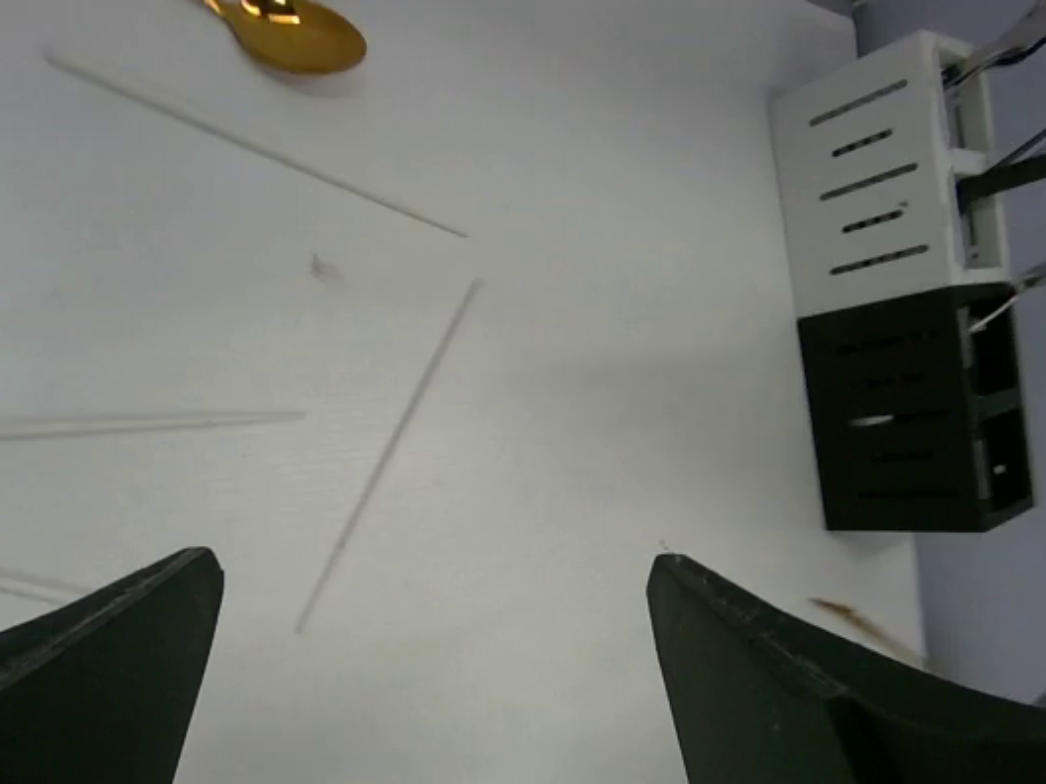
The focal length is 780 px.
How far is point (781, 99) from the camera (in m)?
0.65
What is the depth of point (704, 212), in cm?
60.5
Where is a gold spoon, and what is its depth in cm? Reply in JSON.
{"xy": [288, 32], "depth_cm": 38.8}
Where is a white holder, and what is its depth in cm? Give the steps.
Location: (874, 145)
Opposite edges: (872, 55), (905, 294)
Size in the image = √((905 - 872)² + (294 - 55)²) = 241 px
True size ≈ 18.4 cm
Distance = focal length · true size / size in the image = 780 · 18.4 / 241 = 59.6 cm
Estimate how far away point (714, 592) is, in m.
0.12
